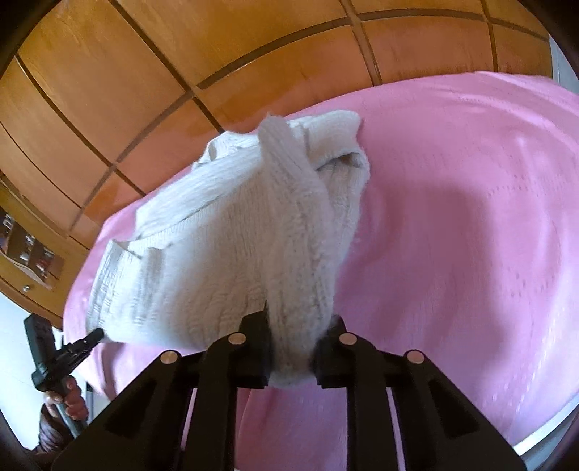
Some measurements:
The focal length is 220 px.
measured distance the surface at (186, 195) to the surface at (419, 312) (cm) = 36
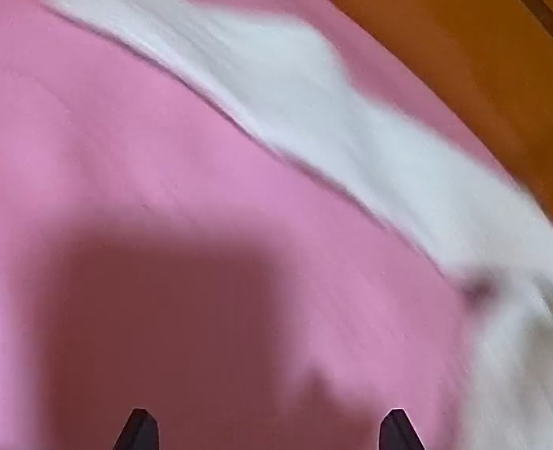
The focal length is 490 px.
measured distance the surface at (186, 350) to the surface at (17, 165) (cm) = 9
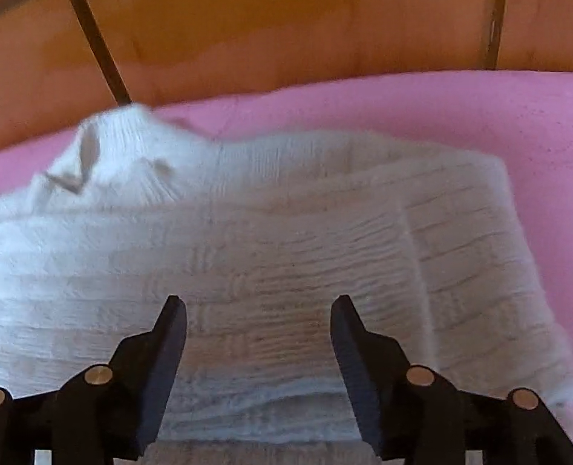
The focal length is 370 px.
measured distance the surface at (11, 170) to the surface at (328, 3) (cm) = 36
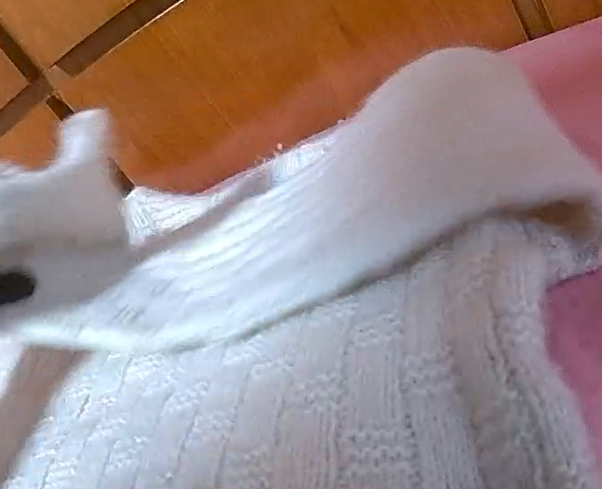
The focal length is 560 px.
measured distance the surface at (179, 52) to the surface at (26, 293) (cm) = 27
